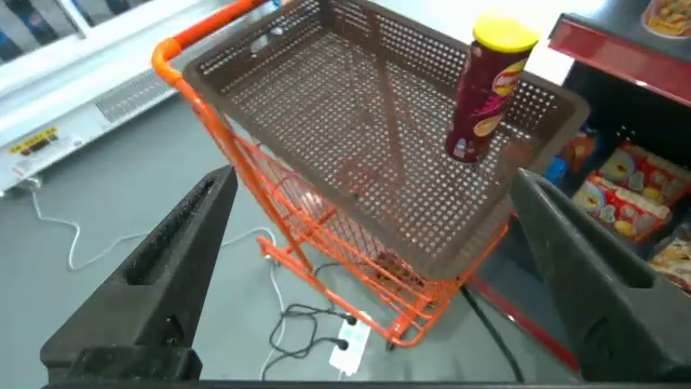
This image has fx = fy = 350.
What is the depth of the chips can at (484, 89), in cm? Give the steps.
True size ≈ 6.5 cm
Endpoints: (460, 79), (509, 100)
Size in the image = sqrt((509 - 460)^2 + (100 - 79)^2) = 53 px
Distance from the camera = focal length * true size / size in the image = 350 * 6.5 / 53 = 42.9 cm
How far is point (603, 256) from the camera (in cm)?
8.7
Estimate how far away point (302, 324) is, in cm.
115.2
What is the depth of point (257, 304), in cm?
120.5
